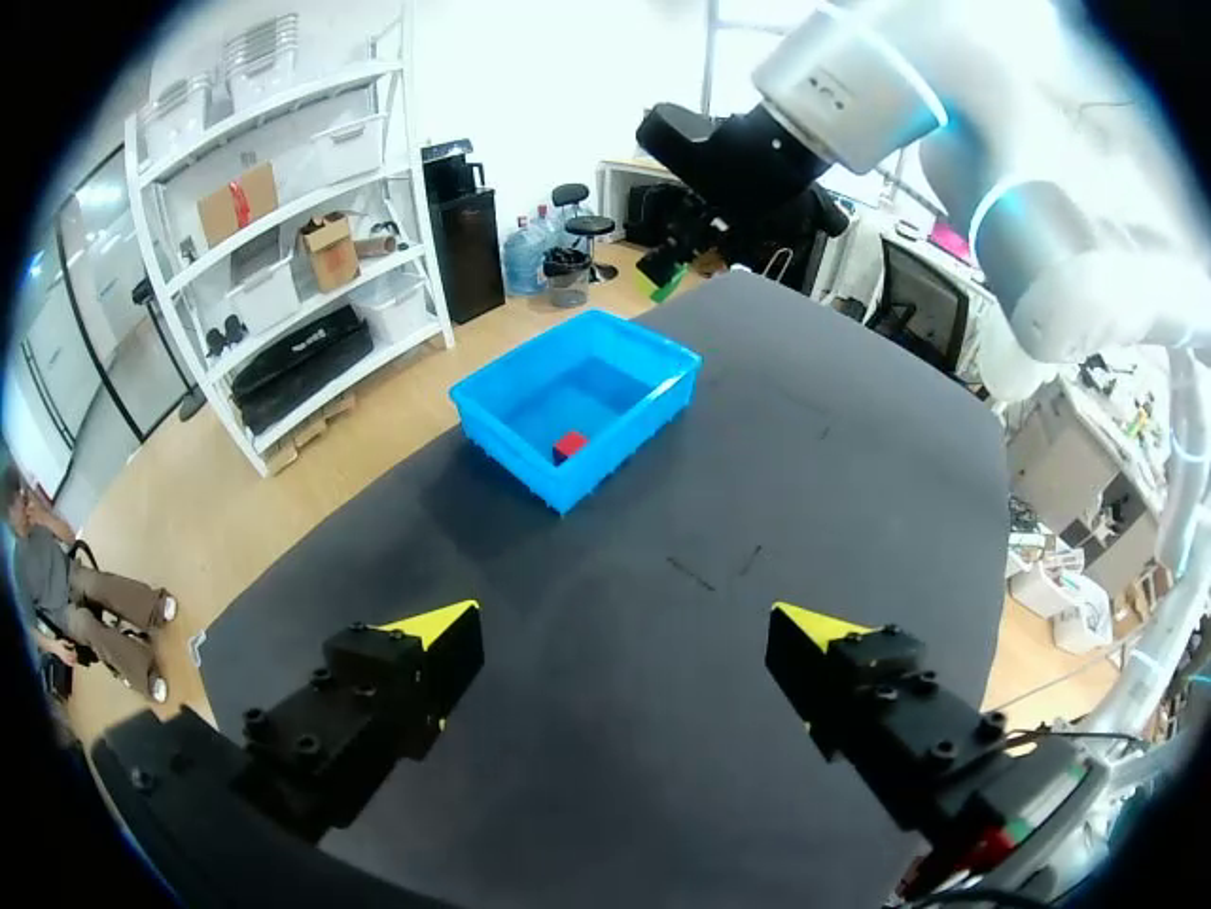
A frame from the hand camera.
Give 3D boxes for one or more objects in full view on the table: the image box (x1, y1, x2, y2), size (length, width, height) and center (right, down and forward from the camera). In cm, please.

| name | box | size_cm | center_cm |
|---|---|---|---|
| blue plastic bin | [450, 311, 702, 515] | [23.9, 18.4, 7.1] | [-3.0, -6.3, 43.0] |

